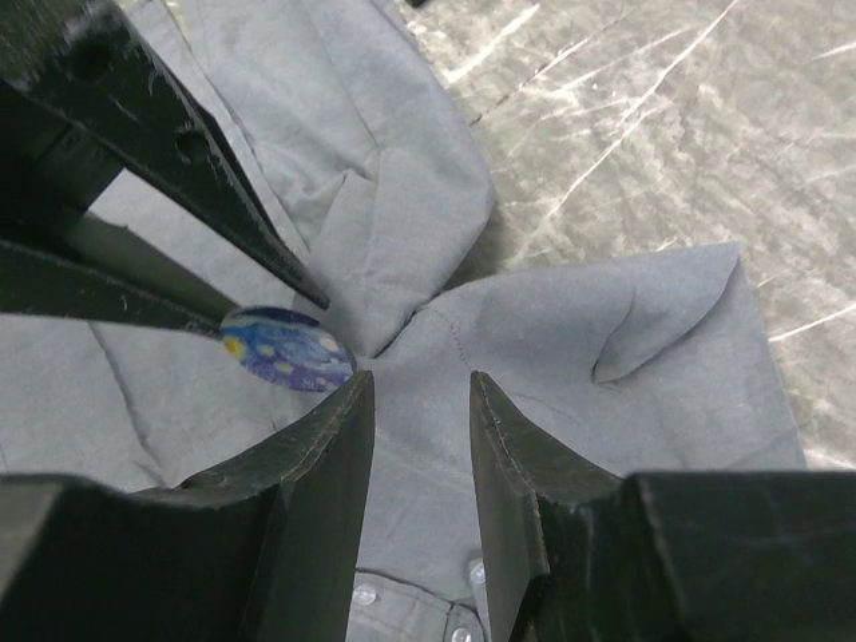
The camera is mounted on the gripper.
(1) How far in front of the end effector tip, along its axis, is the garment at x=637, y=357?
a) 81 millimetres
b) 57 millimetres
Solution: a
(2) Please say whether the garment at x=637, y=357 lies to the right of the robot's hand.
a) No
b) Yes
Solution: b
